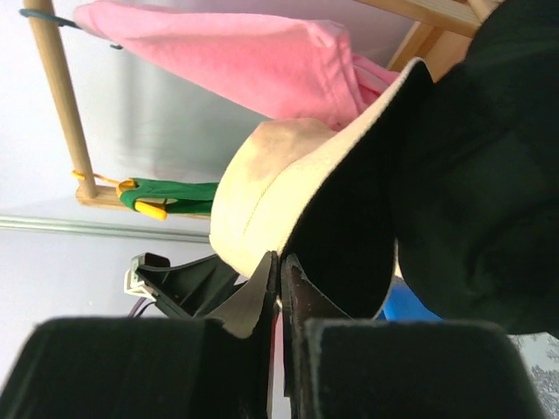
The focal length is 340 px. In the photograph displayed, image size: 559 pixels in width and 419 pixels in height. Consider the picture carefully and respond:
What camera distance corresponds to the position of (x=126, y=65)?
0.588m

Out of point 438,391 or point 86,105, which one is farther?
point 86,105

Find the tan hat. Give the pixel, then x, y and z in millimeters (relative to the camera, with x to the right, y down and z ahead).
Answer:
(262,192), at (-9, -10, 157)

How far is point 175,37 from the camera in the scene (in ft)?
0.804

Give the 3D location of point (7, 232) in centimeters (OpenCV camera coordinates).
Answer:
(-75.0, 5.3, 92.1)

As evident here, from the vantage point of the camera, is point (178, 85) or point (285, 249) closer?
point (285, 249)

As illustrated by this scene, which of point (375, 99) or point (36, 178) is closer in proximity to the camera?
point (375, 99)

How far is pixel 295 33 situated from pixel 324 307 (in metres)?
0.201

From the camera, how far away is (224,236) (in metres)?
0.173

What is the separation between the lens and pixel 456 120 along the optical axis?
0.657 feet

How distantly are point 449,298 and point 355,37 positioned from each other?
19.81 inches

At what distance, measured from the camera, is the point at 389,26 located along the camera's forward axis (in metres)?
0.563

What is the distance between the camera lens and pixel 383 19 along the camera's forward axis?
553 mm

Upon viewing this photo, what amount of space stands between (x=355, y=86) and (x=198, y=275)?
0.726 feet

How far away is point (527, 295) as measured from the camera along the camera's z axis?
172 mm

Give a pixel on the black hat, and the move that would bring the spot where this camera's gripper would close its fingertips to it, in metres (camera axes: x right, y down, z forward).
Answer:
(489, 175), offset (0.109, -0.039, 0.027)

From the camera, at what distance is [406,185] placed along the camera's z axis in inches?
9.10

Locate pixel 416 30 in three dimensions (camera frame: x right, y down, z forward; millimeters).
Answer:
(212, -290, 538)

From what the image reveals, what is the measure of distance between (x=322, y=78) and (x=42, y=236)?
977 mm
